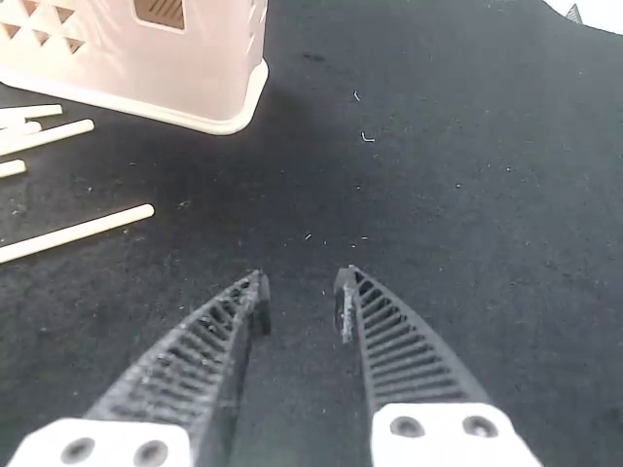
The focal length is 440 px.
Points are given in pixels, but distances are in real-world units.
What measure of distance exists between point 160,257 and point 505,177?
7.15 inches

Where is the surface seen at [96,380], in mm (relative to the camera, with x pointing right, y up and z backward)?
(-76, -56, -161)

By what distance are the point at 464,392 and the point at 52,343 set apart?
149 mm

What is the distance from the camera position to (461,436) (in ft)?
0.247

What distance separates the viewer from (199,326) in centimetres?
10.6

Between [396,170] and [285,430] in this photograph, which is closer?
[285,430]

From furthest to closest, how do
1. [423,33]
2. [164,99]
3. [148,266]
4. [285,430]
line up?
[423,33]
[164,99]
[148,266]
[285,430]

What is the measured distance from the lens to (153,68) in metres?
0.210

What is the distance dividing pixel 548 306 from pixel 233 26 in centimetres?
18.4

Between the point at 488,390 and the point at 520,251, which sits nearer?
the point at 488,390

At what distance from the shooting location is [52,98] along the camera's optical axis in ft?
0.757

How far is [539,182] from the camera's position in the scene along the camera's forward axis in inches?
9.46

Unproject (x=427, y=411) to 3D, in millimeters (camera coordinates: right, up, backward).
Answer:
(22, -33, -80)

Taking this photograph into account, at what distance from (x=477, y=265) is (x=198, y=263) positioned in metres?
0.128

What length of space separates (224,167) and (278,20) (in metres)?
0.132

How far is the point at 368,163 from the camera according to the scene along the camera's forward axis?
9.20 inches

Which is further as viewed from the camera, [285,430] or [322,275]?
[322,275]

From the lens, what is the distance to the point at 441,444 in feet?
0.243

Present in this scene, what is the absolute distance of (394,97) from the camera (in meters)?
0.265

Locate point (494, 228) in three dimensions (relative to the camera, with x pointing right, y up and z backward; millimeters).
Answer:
(94, -1, -220)

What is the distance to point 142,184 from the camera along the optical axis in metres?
0.210

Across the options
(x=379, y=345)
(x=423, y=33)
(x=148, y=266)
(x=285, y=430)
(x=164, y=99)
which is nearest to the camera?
(x=379, y=345)

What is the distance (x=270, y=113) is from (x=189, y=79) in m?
0.050
